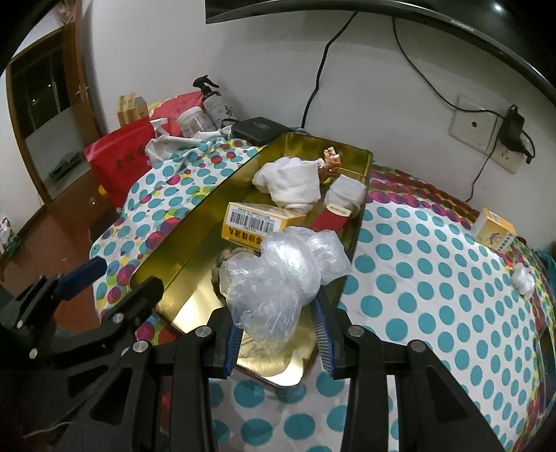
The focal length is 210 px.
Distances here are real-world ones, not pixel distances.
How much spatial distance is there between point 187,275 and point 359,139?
0.407 metres

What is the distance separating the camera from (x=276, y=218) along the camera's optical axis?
0.157 meters

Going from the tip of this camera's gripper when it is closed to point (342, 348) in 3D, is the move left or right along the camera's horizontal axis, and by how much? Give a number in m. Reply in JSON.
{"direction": "right", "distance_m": 0.023}

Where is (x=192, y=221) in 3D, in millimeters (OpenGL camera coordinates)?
(-86, 15, -205)

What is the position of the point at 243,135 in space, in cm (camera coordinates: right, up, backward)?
(-7.5, 22.0, -42.9)

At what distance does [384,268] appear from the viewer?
0.719 feet

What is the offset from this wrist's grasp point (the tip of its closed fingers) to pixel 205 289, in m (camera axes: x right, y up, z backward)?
(-0.072, -0.016, -0.070)

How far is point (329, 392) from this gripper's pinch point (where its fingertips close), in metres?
0.098

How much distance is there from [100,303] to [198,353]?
0.720ft

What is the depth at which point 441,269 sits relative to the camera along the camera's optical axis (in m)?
0.213

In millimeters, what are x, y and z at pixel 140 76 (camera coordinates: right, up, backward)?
(-616, 722, -609)

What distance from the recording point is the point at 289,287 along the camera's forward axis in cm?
10.2

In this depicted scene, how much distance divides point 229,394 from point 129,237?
0.792 ft

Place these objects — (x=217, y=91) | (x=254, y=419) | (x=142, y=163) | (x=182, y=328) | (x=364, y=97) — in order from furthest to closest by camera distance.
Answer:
1. (x=217, y=91)
2. (x=142, y=163)
3. (x=364, y=97)
4. (x=182, y=328)
5. (x=254, y=419)

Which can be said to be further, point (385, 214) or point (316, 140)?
point (316, 140)

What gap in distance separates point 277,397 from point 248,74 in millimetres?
610

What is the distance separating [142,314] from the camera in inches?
3.93

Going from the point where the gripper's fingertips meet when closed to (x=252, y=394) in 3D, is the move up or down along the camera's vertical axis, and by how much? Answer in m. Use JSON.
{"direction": "down", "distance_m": 0.089}

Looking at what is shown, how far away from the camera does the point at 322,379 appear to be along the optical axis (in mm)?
144

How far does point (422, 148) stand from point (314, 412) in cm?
44.5

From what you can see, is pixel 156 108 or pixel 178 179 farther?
pixel 156 108

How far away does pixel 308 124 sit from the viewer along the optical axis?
1.451 ft

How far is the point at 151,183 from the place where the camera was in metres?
0.354

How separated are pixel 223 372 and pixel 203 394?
16 millimetres

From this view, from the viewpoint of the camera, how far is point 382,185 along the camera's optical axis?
1.090 feet

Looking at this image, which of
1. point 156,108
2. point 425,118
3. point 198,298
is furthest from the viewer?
point 156,108

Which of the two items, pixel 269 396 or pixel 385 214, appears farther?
pixel 385 214
